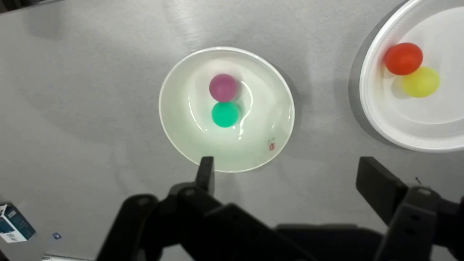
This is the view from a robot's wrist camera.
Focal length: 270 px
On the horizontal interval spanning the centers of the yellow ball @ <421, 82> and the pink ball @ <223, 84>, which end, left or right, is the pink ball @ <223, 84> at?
Left.

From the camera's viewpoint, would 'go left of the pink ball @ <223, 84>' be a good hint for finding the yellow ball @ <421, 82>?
No.

